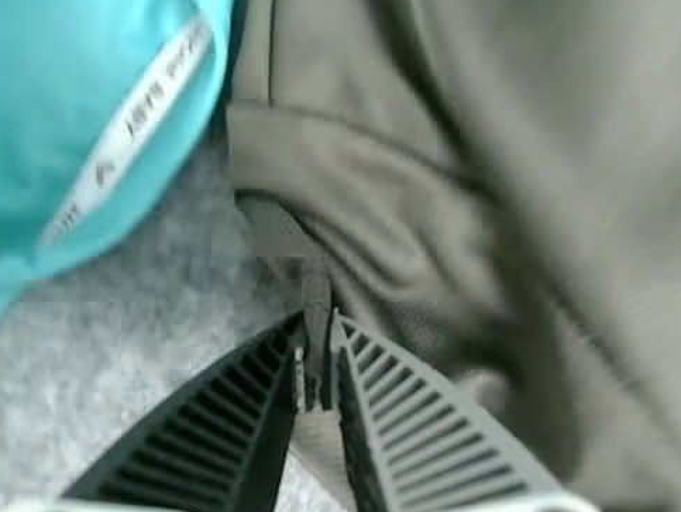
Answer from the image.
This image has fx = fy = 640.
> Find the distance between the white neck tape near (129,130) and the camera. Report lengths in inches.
5.7
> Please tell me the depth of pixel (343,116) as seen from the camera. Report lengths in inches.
5.5
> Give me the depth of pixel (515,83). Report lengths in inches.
5.1
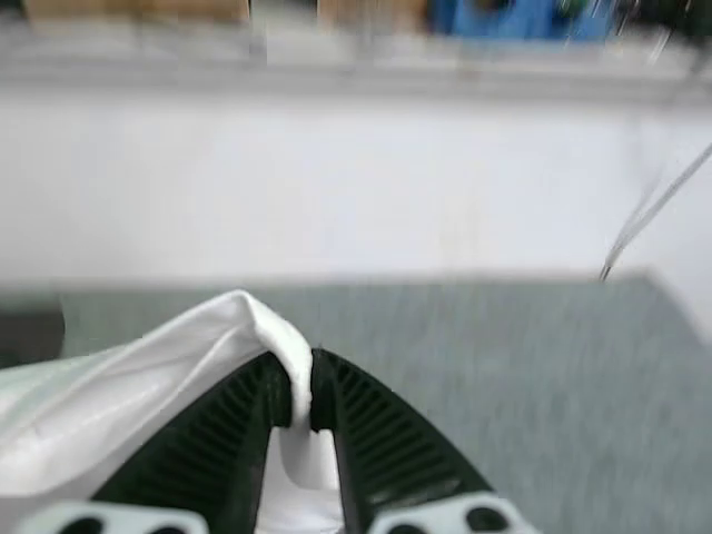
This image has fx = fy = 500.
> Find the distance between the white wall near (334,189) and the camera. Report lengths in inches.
21.5
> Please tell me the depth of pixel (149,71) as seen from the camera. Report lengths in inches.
17.9
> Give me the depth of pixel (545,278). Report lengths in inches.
22.8
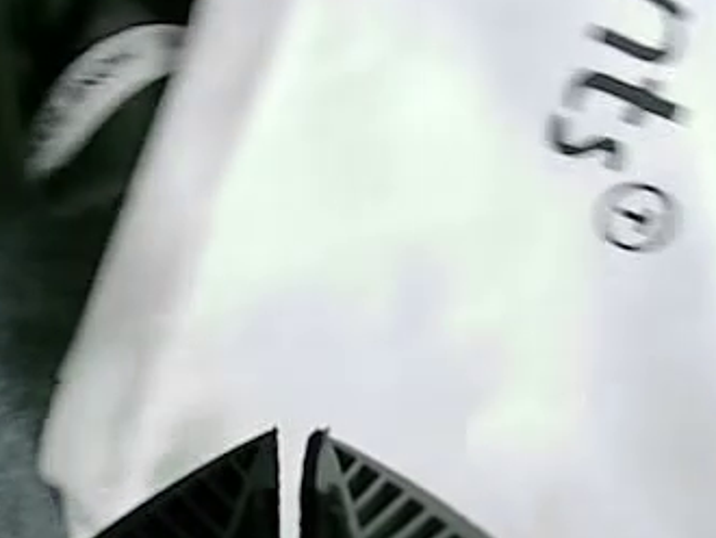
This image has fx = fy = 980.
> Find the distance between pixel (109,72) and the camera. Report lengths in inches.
6.4
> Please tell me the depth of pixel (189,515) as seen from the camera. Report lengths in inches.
4.3
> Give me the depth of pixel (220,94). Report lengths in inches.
6.7
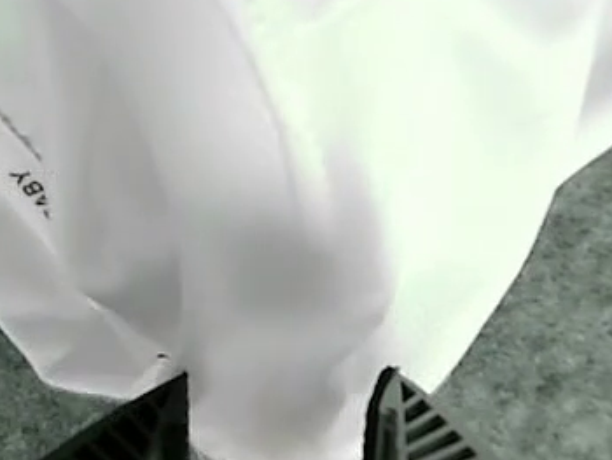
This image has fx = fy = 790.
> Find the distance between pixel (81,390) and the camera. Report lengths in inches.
5.8
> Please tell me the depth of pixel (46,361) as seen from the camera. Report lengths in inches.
5.7
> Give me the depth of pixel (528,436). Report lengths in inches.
6.0
